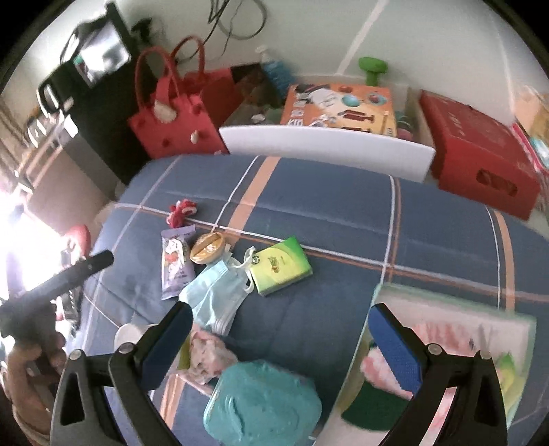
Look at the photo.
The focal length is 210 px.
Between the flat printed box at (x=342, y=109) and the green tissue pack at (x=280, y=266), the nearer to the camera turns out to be the green tissue pack.
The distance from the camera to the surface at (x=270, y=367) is 14 cm.
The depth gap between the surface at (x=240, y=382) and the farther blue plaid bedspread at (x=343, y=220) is 14 cm.
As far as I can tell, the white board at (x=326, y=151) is 34 cm from the camera.
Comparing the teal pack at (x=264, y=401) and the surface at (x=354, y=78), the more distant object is the surface at (x=354, y=78).
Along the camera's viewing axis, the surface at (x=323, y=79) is 47 cm out.
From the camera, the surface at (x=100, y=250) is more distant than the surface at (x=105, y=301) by 6 cm.
